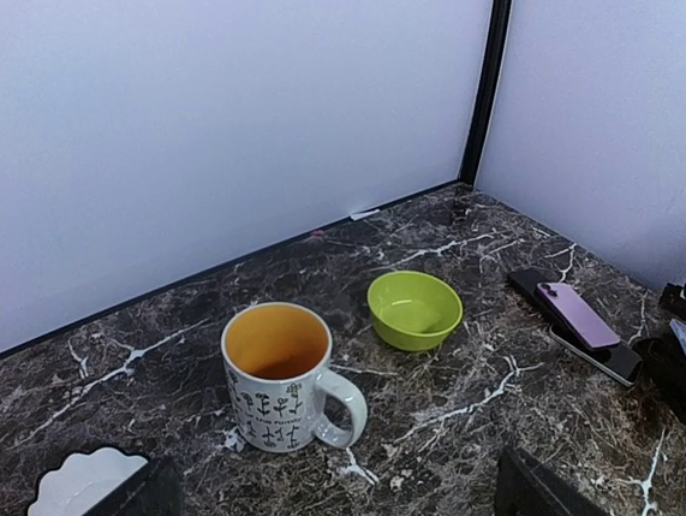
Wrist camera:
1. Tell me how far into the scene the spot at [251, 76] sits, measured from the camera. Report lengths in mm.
489 millimeters.
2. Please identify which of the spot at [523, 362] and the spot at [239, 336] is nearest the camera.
The spot at [239, 336].
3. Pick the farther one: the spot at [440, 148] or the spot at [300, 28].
The spot at [440, 148].
